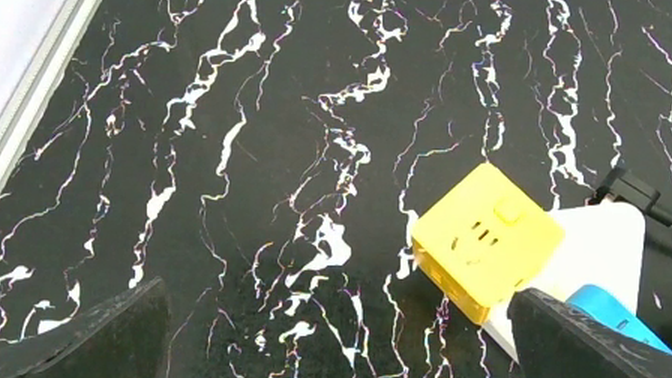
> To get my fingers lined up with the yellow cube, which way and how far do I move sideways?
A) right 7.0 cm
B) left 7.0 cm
A)
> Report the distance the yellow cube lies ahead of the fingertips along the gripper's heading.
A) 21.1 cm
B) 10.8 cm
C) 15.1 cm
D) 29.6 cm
B)
